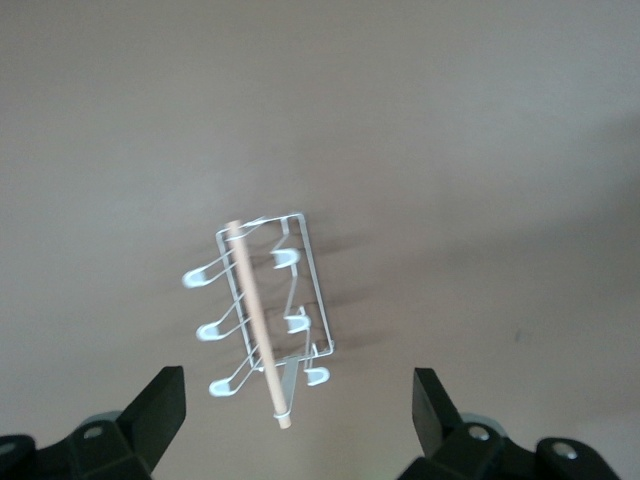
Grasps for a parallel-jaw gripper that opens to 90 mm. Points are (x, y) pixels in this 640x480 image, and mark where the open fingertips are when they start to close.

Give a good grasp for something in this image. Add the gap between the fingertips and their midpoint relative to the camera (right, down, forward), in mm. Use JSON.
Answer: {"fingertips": [[249, 325], [277, 317]], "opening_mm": 35, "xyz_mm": [-72, 93, 468]}

